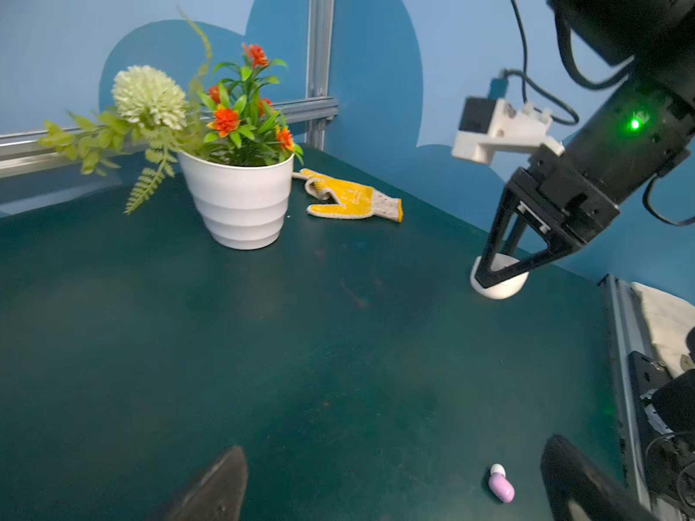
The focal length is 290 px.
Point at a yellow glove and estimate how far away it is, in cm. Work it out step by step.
Pixel: (358, 201)
Edges: (306, 190), (402, 218)
Span in the image = sqrt((402 - 306)^2 + (218 - 190)^2) = 100 px
Physical span: about 18.1 cm
Depth = focal length * physical span / span in the image = 290 * 18.1 / 100 = 52.5 cm
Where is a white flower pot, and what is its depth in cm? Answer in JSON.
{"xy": [239, 196], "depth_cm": 33.3}
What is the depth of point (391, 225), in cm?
53.0
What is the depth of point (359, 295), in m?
0.389
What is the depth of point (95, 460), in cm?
21.2
